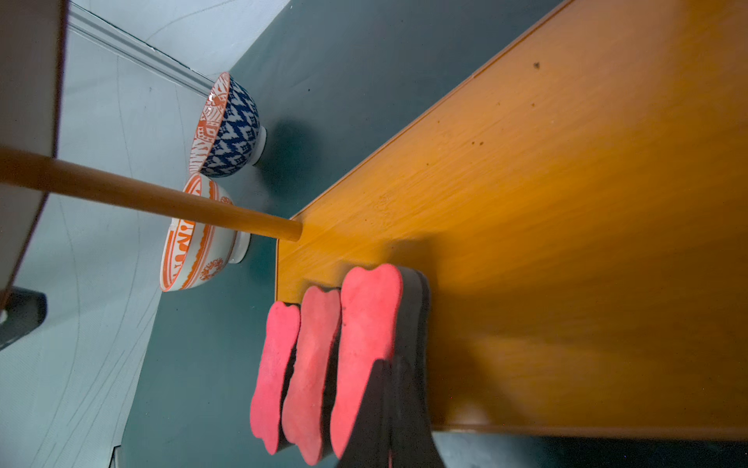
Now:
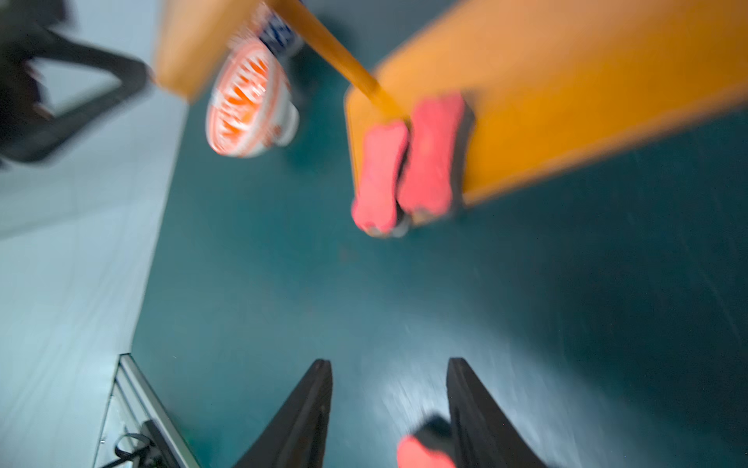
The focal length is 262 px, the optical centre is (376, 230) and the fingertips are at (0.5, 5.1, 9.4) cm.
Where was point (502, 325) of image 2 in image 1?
out of view
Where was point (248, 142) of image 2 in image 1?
[181, 282]
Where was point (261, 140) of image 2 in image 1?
[197, 277]
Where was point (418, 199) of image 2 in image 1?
[296, 435]
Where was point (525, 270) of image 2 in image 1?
out of view
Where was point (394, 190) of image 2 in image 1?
[281, 401]
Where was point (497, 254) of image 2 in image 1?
out of view
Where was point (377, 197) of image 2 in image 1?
[268, 401]
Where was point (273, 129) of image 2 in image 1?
[210, 265]
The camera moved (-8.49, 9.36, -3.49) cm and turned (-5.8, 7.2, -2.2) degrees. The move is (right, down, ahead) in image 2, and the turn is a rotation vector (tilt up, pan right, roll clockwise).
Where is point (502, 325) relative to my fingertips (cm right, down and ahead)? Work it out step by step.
Same point in image 1: out of view, so can't triangulate
Depth ≈ 15.1 cm
Right of the camera ≈ 7.2 cm
Down from the camera ≈ 5.1 cm
From the fingertips = (right, down, depth) − fingertips = (7.2, 5.1, 15.1) − (0.5, 5.1, 9.4) = (6.7, 0.0, 5.7) cm
Would the fingertips close on that exact spot? no
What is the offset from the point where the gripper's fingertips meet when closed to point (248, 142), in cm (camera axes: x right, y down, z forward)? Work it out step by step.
Same point in image 1: (181, 282)
Lens distortion: small
Corrected for the turn = (181, 282) rotated by (5.8, -7.2, 2.2) degrees = (126, 250)
Disparity in x = 126 − 248 = -122 px
Pixels from centre = 126 − 376 = -250 px
Depth = (focal length × move right − pixels from centre × move ahead) / disparity = (262 × (-8.49) − (-250) × (-3.49)) / (-122) = (-2224.38 − 872.5) / (-122) = -3096.88 / (-122) = 25.4 cm
Right of the camera ≈ -12.4 cm
Down from the camera ≈ -7.9 cm
From the fingertips = (right, down, depth) − fingertips = (-12.4, -7.9, 25.4) − (0.5, 5.1, 9.4) = (-12.9, -13.0, 16.0) cm
Would the fingertips close on that exact spot? no
